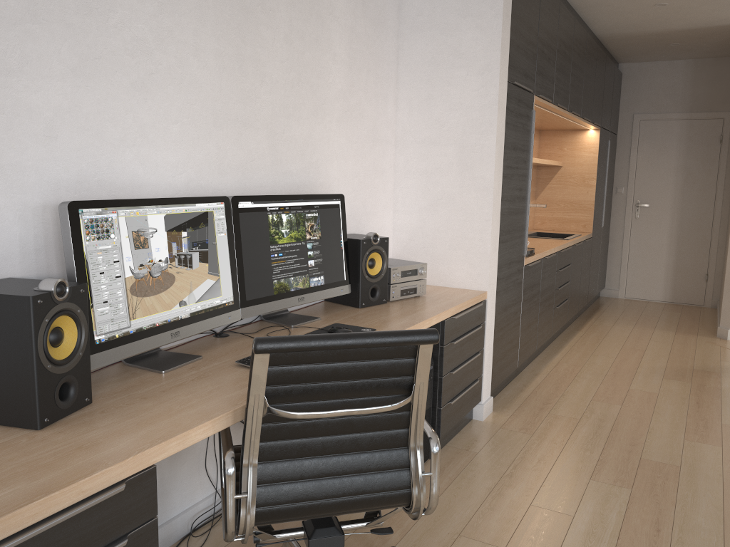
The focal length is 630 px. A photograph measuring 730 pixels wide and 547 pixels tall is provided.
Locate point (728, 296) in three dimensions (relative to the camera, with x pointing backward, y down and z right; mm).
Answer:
(-5590, 205, 3218)

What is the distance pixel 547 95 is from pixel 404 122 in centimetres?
124

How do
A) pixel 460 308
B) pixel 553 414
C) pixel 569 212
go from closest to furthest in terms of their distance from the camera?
pixel 460 308 < pixel 553 414 < pixel 569 212

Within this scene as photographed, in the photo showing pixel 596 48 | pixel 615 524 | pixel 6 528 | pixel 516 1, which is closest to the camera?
pixel 6 528

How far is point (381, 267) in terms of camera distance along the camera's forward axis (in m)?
3.05

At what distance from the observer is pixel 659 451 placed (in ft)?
10.7

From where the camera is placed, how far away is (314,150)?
2.95 metres

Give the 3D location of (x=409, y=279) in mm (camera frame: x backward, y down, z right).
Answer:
(-3221, 31, 227)

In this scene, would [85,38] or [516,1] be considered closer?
[85,38]

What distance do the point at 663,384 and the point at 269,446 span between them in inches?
139

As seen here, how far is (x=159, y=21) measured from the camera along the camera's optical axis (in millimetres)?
2080

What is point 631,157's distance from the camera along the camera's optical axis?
7255 millimetres

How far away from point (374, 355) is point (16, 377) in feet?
2.80

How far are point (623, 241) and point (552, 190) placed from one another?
4.84ft

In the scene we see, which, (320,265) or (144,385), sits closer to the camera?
(144,385)

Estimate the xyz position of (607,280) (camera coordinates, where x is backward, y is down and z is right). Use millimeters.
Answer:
(-7556, 89, 2901)

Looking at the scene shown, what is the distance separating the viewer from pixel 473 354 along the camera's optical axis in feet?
11.1

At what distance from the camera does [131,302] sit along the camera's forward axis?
1.87 m

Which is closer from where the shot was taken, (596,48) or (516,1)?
(516,1)

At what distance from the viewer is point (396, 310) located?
9.71 feet

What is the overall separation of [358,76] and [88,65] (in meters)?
1.62

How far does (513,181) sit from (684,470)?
178cm

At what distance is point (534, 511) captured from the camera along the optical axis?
263 cm
